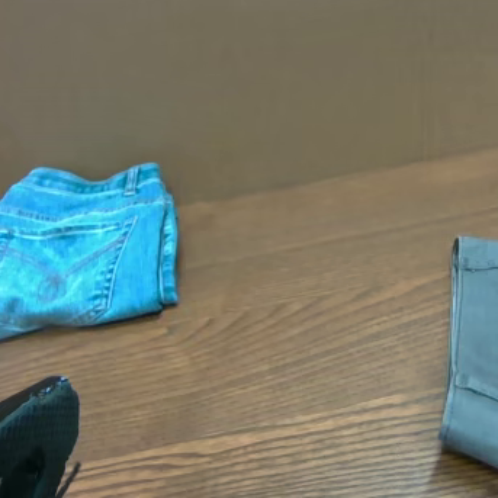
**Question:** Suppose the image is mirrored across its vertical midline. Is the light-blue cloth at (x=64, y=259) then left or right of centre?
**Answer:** Right.

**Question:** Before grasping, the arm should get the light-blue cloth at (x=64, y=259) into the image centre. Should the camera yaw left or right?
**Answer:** Left.

